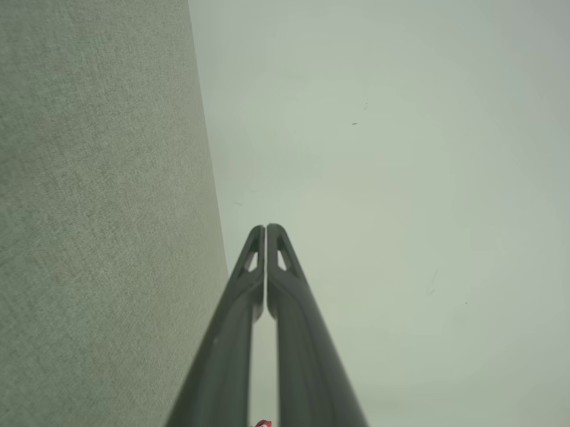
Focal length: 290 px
How far from the camera would you say point (x=15, y=336) is? Round it. Tell me briefly.
=> Maybe 12 centimetres.
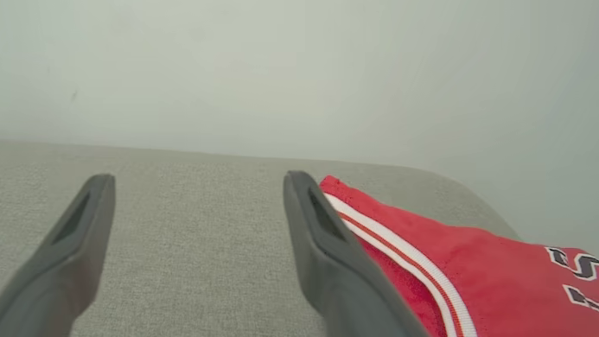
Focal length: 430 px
How far from the camera would you say point (x=303, y=187) is? Round it. Tell me briefly.
=> Maybe 11 centimetres.
